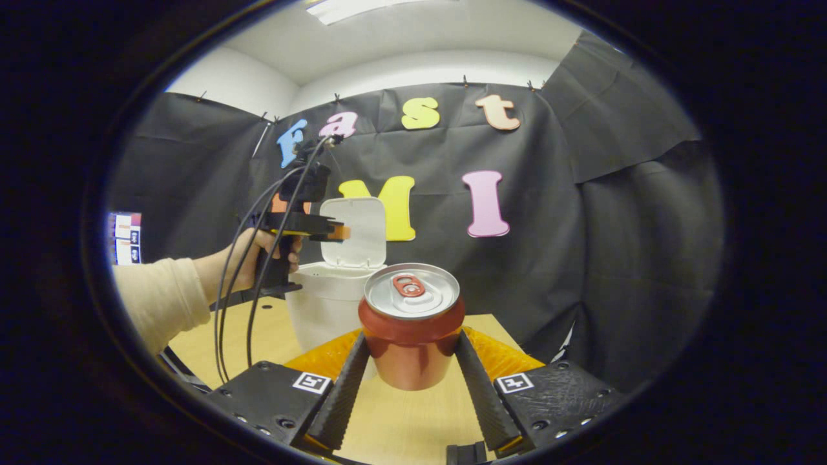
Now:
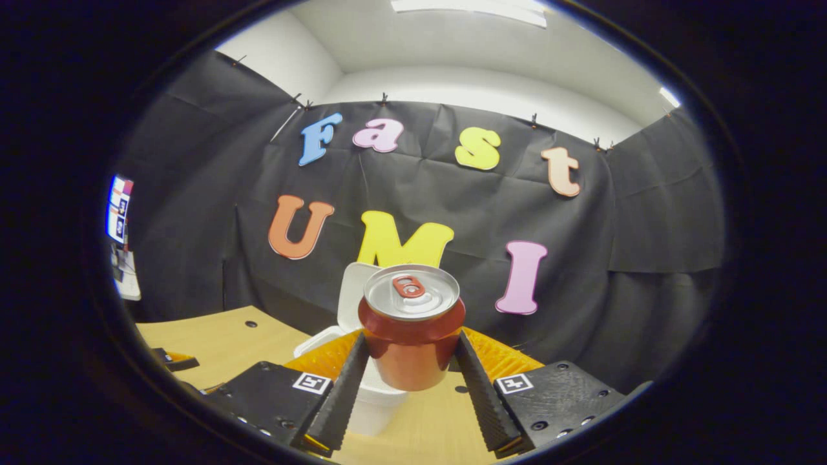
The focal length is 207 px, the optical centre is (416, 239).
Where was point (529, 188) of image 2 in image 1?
[472, 132]
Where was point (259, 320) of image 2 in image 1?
[273, 303]
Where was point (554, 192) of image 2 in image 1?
[495, 129]
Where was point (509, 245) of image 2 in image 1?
[464, 178]
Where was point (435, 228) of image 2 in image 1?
[398, 180]
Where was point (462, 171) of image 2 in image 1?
[411, 133]
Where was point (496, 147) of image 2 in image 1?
[435, 108]
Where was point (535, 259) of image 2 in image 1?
[492, 184]
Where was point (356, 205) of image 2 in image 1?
[332, 181]
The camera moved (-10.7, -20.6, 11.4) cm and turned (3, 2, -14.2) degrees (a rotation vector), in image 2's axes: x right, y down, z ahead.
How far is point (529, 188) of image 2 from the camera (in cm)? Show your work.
In image 1: (472, 132)
Lens distortion: too large to triangulate
Depth ~ 71.0 cm
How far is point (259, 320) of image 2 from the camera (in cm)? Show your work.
In image 1: (273, 303)
Lens distortion: too large to triangulate
Depth ~ 64.9 cm
